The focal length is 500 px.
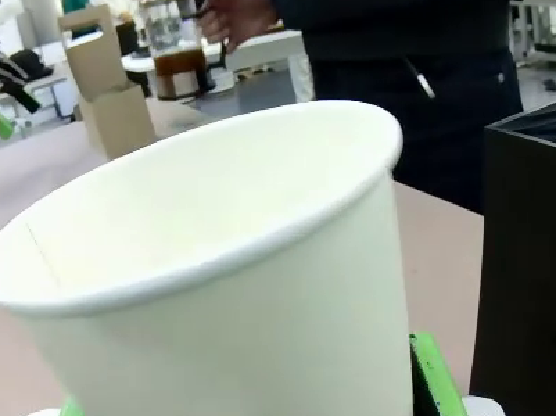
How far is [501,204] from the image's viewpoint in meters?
0.172

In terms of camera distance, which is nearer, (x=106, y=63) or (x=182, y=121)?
(x=106, y=63)

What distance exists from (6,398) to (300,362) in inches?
11.27

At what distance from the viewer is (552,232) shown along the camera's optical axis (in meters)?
0.154

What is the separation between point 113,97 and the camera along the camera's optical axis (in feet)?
2.240

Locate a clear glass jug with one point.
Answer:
[165,25]

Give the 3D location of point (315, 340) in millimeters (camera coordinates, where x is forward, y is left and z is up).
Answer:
(77, -6, -21)

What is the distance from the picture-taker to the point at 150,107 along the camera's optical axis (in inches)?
39.50

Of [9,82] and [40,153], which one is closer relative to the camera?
[9,82]

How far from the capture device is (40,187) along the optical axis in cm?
66.4

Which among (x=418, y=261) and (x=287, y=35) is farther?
(x=287, y=35)

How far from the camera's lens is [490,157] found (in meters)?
0.170

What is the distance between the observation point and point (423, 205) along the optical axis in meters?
0.426

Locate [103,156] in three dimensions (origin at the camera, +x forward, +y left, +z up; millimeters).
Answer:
(737, 265, 81)

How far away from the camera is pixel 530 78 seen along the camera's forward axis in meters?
4.381

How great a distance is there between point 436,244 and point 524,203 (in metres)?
0.209

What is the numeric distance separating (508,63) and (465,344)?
1.348 ft

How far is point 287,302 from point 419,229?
33.6cm
